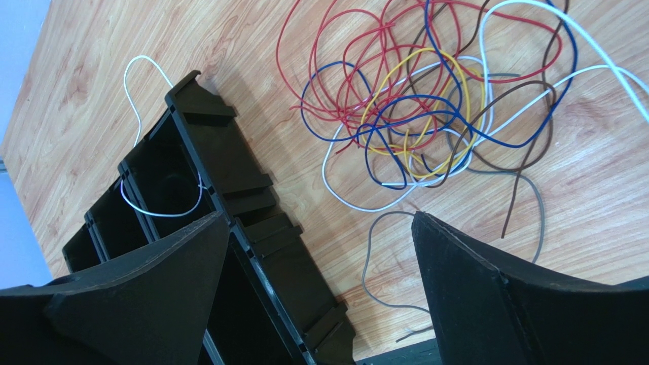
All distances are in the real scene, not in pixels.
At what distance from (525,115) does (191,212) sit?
13.93 inches

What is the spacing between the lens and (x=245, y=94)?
1.182 feet

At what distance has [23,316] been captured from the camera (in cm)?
5.0

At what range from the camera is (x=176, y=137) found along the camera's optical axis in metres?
0.411

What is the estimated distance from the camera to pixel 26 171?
721 millimetres

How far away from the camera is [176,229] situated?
36.6 centimetres

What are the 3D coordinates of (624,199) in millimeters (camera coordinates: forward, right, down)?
(209, 197, 12)

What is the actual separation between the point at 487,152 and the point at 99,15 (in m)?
0.564

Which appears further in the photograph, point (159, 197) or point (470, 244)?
point (159, 197)

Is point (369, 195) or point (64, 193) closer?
point (369, 195)

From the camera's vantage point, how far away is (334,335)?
0.294 m

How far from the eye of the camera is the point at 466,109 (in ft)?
0.819

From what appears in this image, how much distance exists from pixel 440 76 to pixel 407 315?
211 mm

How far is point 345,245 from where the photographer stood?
323 mm

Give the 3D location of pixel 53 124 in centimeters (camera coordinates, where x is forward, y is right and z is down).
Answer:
(61.7, -50.8, -10.9)

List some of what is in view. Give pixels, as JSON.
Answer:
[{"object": "grey strand", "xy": [367, 259]}]

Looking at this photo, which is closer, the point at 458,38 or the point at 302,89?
the point at 458,38

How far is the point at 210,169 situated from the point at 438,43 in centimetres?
21.9
